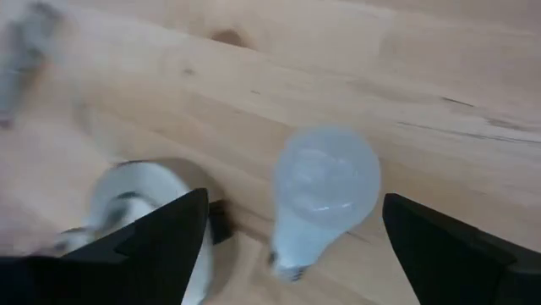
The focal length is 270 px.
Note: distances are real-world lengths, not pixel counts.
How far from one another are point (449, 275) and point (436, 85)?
0.127m

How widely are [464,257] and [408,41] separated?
0.469 feet

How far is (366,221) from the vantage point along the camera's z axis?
178mm

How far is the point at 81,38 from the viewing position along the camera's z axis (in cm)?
27.6

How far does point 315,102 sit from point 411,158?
0.071 metres

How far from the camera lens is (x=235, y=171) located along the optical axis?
213 millimetres

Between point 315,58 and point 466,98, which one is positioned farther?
point 315,58

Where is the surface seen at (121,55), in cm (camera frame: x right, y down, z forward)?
(-14.2, -9.3, 25.6)

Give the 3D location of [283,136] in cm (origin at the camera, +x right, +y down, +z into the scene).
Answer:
(0.8, -1.2, 19.8)

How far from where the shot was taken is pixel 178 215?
79 millimetres

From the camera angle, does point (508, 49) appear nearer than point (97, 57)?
Yes

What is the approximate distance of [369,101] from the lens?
176 millimetres

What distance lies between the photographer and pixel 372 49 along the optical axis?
0.575ft

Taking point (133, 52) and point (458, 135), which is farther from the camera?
point (133, 52)

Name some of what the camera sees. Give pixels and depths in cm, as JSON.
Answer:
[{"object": "lightbulb", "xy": [325, 191], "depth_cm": 13.6}]

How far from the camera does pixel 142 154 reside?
248 millimetres

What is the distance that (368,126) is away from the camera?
6.96 inches

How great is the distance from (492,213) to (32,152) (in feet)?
1.406
